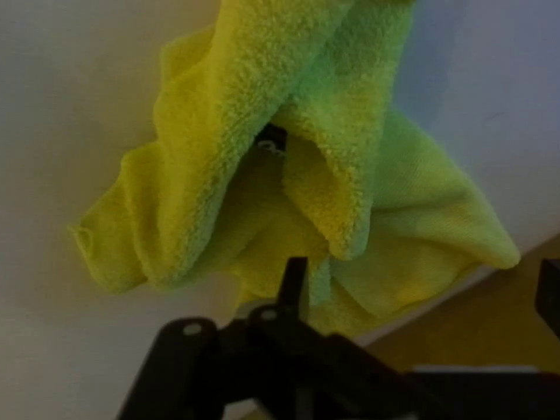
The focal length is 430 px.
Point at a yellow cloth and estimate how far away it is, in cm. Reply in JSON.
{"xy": [330, 116], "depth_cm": 18.2}
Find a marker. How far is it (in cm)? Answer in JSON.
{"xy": [272, 139], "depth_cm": 21.5}
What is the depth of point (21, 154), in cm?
24.2
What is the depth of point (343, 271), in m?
0.28
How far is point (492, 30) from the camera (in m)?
0.22
